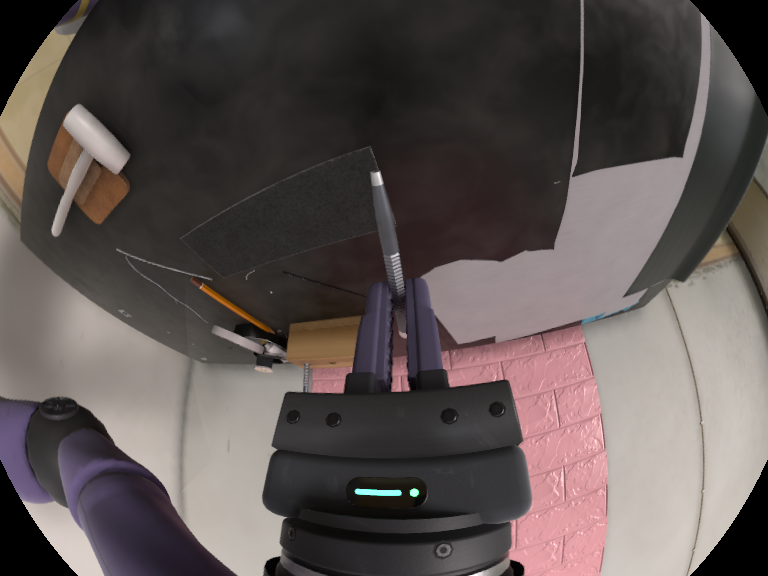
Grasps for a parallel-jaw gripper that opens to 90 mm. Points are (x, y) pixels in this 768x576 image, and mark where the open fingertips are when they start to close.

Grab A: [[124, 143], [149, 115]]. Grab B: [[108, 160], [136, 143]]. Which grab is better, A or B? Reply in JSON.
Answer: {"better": "B", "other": "finger_hits_object"}

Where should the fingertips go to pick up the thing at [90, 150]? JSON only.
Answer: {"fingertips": [[82, 90], [132, 170]]}

